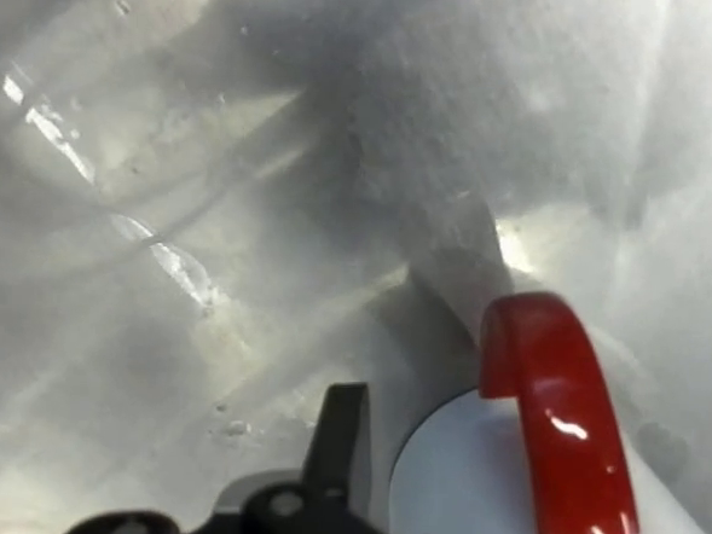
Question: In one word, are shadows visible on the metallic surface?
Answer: Yes

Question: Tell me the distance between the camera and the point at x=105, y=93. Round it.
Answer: 22 centimetres.

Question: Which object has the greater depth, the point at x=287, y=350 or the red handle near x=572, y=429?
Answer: The point at x=287, y=350.

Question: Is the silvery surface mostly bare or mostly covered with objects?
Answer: Mostly bare

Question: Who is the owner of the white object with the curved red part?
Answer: The owner of the object cannot be determined from the photograph.

